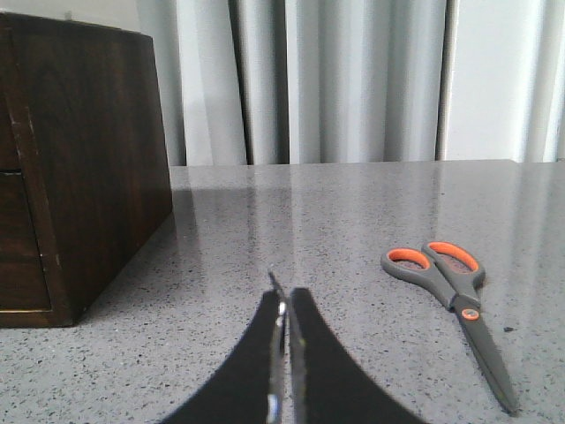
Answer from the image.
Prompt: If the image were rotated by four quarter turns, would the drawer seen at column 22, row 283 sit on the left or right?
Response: left

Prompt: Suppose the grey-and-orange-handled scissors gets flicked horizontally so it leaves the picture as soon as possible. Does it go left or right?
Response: right

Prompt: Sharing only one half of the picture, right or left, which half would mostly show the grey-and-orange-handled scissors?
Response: right

